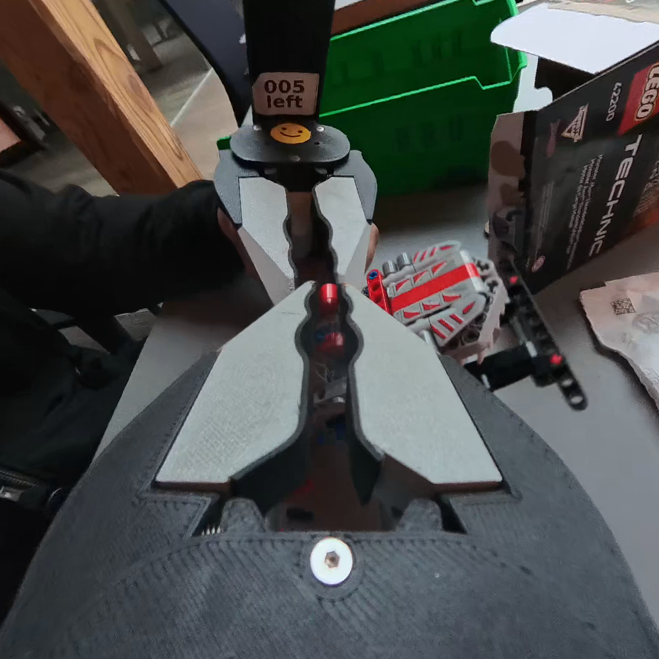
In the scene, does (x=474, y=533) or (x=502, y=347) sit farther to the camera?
(x=502, y=347)

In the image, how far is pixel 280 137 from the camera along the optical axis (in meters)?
0.22

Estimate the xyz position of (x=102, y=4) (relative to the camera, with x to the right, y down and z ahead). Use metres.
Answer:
(-2.122, -3.047, 3.193)

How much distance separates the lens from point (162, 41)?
391.1cm

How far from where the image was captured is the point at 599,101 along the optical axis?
0.16 meters

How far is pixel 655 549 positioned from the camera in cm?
16.6

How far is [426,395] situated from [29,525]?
0.37 meters

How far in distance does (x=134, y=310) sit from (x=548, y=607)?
1.478 feet

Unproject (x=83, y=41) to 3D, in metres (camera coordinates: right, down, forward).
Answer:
(-0.532, -0.628, 0.743)

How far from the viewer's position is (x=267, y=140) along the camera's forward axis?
0.21 metres

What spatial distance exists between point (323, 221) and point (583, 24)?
17.3 cm

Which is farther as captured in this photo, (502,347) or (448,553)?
(502,347)

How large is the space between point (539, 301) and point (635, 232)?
0.09m

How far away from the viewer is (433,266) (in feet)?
0.46

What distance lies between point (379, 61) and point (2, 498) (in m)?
0.59

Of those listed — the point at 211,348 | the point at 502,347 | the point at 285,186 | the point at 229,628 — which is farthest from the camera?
the point at 211,348

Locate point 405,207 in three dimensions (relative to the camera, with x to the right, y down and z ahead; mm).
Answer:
(80, -129, 362)

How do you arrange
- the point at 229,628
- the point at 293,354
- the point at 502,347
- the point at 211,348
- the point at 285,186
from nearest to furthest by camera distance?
the point at 229,628, the point at 293,354, the point at 285,186, the point at 502,347, the point at 211,348

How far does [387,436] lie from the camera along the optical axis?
7.3 centimetres

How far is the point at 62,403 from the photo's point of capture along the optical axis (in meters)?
0.35

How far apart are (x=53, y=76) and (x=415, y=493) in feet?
3.62

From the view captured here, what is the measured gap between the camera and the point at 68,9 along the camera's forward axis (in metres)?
0.72
